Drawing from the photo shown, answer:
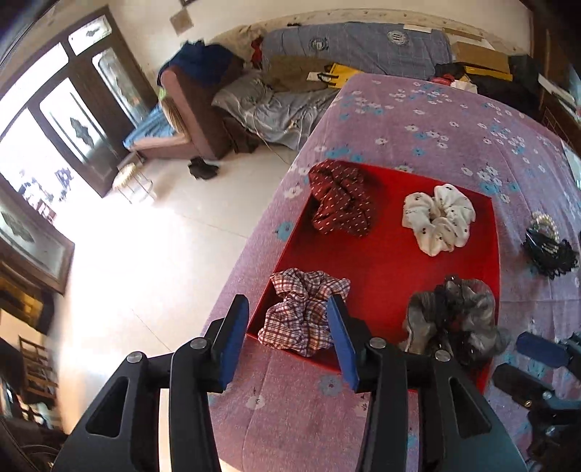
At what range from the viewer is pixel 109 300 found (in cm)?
135.5

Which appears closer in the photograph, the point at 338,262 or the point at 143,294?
the point at 338,262

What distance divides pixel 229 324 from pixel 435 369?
86 millimetres

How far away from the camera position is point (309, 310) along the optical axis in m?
0.192

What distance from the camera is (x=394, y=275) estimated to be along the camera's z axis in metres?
0.218

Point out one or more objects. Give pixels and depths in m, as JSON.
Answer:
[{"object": "plaid scrunchie", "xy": [301, 312], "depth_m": 0.187}]

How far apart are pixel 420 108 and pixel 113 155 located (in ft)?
11.644

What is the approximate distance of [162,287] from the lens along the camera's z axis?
1.280 metres

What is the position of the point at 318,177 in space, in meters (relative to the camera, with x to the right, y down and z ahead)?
(0.033, -0.073, 0.244)

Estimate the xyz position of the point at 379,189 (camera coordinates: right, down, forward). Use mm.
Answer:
(120, -70, 275)

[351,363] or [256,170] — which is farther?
[256,170]

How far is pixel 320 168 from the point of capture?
0.250 m

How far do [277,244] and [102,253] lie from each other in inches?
92.47

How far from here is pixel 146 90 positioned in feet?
7.499

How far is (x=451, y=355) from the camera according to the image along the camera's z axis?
0.198ft

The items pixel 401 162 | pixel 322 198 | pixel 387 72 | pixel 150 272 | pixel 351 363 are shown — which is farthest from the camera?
pixel 150 272

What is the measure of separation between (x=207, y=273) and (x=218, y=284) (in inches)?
4.31

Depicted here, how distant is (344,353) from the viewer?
0.080 meters
